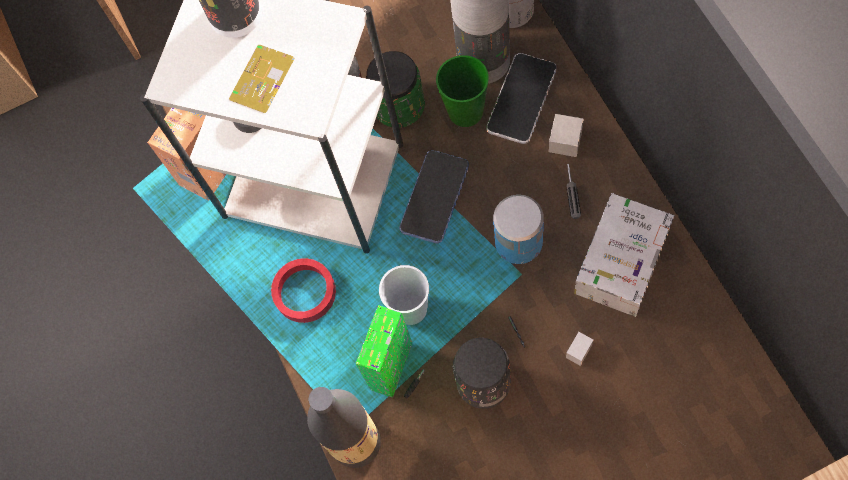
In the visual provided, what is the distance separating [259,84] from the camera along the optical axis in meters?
1.41

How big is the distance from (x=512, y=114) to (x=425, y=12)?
0.25 meters

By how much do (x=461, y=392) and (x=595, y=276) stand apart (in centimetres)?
26.1

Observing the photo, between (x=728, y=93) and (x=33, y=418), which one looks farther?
(x=33, y=418)

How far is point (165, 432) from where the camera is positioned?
2334mm

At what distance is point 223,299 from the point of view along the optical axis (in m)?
2.43

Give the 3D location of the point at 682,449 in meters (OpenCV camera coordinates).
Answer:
(0.374, 0.303, 1.607)

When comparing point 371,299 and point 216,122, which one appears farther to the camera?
point 371,299

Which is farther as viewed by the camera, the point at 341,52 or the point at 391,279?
the point at 391,279

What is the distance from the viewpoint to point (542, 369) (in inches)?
65.56

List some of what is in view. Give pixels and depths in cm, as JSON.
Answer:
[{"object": "box", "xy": [384, 351], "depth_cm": 152.4}, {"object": "bottle", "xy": [343, 427], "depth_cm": 144.0}]

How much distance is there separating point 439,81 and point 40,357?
1204 millimetres

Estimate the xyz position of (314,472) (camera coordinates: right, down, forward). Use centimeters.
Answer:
(-22.5, 47.7, 227.9)

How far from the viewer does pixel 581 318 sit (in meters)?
1.69

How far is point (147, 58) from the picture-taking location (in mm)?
2657

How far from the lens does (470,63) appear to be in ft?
5.73

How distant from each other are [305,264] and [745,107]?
710mm

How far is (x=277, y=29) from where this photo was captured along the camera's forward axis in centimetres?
143.2
